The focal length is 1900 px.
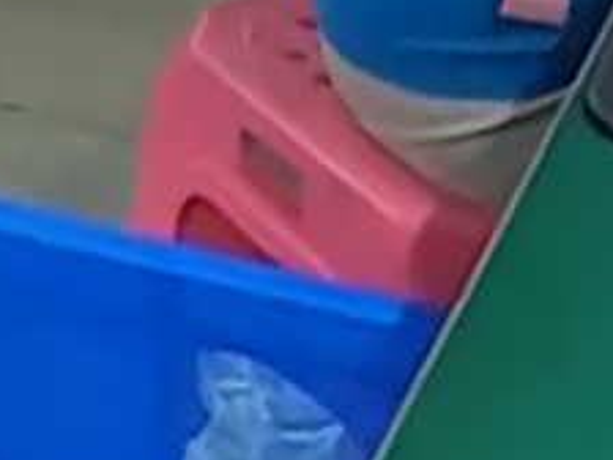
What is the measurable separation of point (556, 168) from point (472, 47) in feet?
0.99

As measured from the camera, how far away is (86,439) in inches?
32.95

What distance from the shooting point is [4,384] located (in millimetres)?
841

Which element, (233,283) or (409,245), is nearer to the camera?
(233,283)

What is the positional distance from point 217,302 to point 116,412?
84 mm

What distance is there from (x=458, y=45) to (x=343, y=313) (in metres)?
0.21

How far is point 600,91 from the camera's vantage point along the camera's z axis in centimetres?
64.7

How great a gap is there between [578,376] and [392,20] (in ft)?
1.45

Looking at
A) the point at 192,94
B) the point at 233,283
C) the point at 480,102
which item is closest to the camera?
the point at 233,283

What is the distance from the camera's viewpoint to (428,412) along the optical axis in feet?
1.70

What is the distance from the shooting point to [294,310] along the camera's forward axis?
754 mm

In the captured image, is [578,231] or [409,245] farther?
[409,245]

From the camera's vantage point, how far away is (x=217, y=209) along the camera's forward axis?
113.6 centimetres

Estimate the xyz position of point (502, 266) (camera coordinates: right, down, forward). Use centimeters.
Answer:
(5.9, 1.1, 57.5)

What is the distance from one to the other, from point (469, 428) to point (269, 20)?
2.405 ft

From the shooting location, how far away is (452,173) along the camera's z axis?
0.98m

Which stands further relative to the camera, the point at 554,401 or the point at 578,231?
the point at 578,231

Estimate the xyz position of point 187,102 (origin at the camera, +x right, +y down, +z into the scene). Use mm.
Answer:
(-71, -76, 1127)

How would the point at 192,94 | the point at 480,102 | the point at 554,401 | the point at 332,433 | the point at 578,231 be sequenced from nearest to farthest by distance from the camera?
1. the point at 554,401
2. the point at 578,231
3. the point at 332,433
4. the point at 480,102
5. the point at 192,94

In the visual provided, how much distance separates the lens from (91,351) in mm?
807

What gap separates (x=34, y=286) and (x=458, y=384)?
31.4cm

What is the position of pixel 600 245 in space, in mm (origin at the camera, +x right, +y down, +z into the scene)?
(88, 4, 571)

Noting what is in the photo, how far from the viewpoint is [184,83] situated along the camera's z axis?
1.12 m
